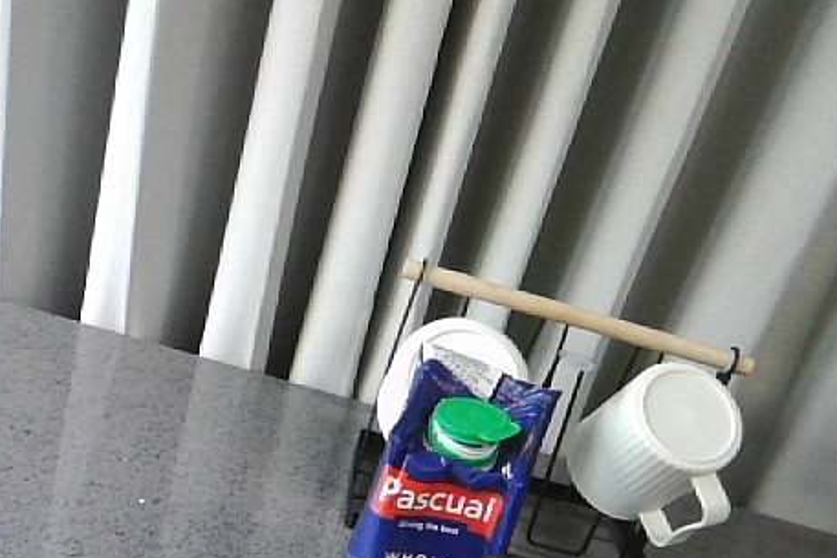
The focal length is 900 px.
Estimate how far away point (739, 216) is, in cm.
72.7
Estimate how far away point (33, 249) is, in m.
0.774
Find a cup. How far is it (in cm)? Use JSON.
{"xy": [656, 445], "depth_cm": 55.6}
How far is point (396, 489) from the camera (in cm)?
34.4
